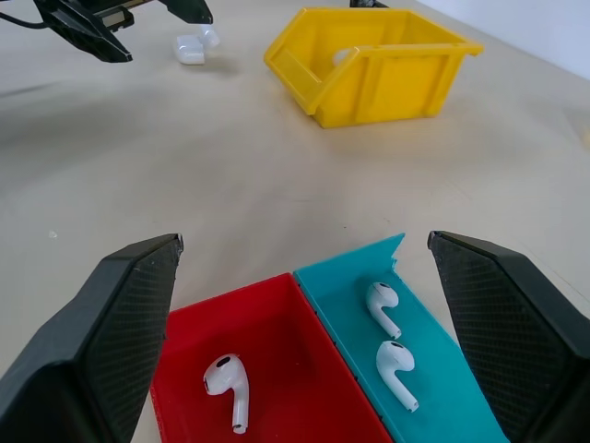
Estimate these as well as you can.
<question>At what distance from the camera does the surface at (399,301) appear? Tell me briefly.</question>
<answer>I'd say 234 mm.</answer>
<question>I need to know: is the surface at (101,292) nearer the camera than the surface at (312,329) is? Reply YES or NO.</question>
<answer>YES</answer>
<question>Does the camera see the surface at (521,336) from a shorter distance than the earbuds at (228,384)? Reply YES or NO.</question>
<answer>YES</answer>
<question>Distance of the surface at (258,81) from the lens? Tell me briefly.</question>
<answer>Roughly 469 mm from the viewpoint.</answer>
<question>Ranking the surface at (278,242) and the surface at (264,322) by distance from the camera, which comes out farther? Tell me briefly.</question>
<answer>It would be the surface at (278,242).</answer>
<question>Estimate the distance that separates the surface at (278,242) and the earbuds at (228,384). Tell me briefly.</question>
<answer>Estimated: 114 mm.</answer>
